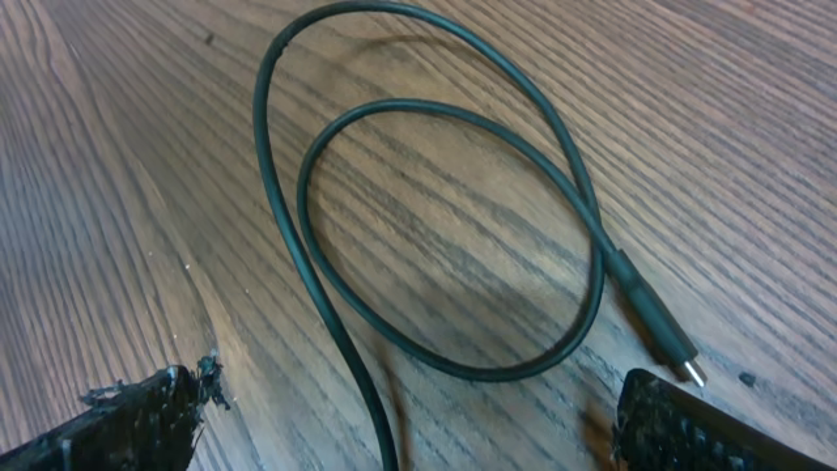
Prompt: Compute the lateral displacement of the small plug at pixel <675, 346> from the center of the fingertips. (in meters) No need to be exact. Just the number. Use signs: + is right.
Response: 0.07

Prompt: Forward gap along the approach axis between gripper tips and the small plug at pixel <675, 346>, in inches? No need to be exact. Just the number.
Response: 1

